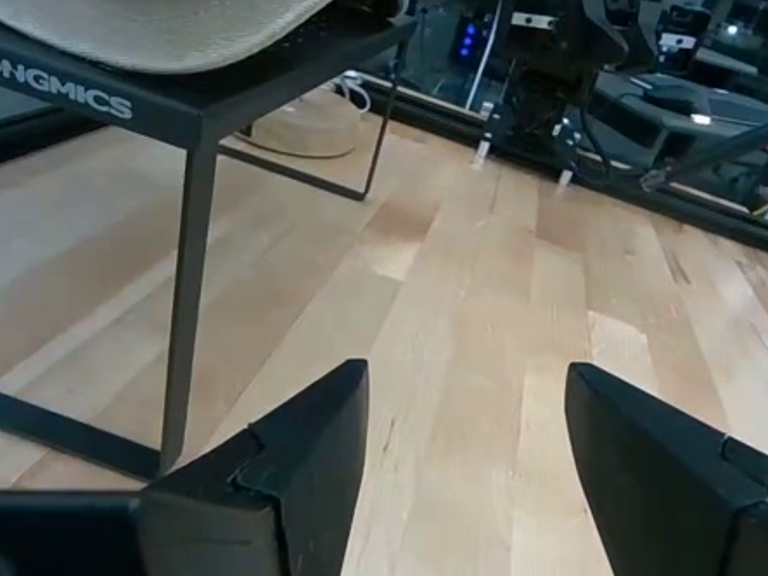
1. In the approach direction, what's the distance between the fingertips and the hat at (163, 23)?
Approximately 2.6 in
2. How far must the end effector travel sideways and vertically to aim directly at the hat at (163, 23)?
Left 2.9 in, then up 2.8 in
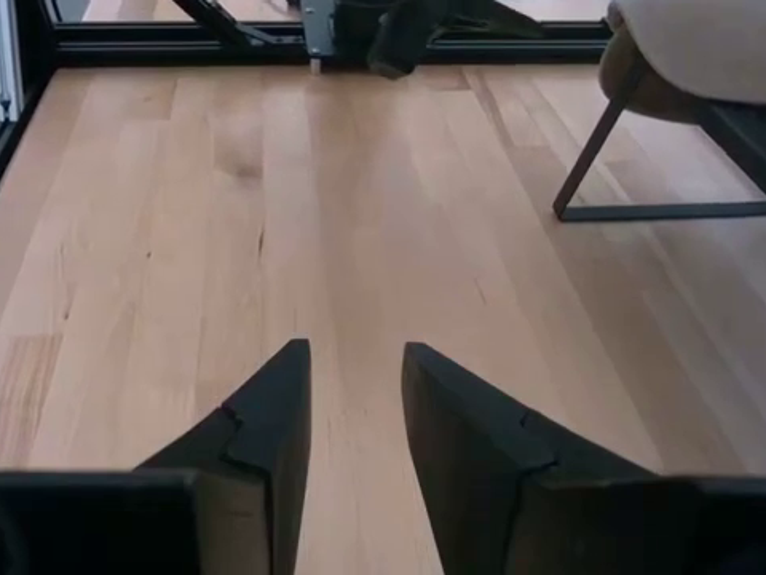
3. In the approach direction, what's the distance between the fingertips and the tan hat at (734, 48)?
Approximately 8.3 in
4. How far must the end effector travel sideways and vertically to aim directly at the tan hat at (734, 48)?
Right 8.7 in, then up 3.1 in
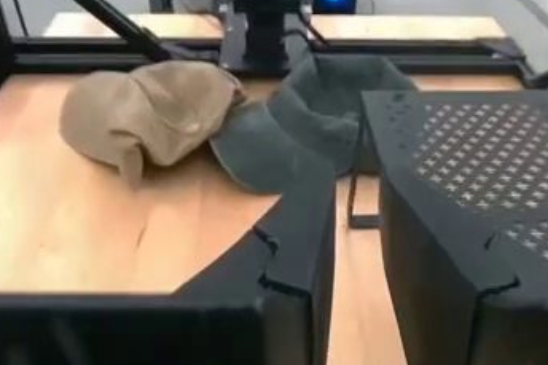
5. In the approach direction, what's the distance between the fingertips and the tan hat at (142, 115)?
Approximately 15.3 in
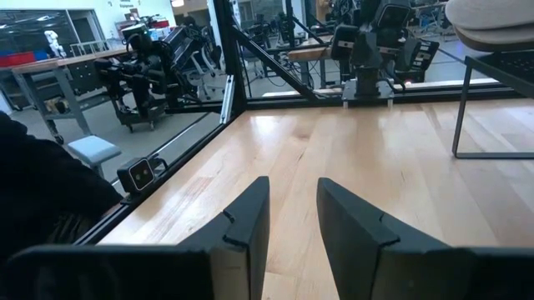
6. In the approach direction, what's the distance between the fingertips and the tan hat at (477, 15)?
Approximately 9.3 in
